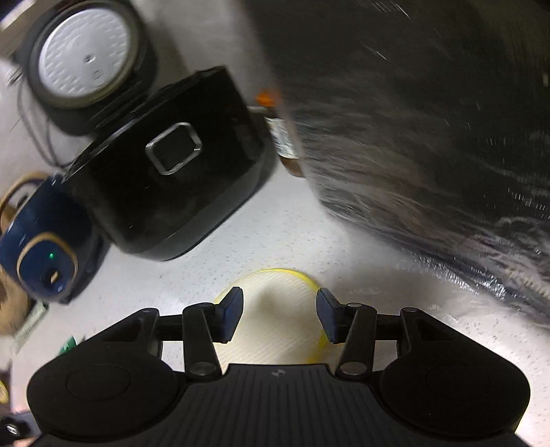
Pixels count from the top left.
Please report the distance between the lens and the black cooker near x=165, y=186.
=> 245 mm.
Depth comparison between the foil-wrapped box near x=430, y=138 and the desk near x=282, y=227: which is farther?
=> The desk.
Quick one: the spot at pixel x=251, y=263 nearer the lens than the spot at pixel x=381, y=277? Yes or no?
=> No.
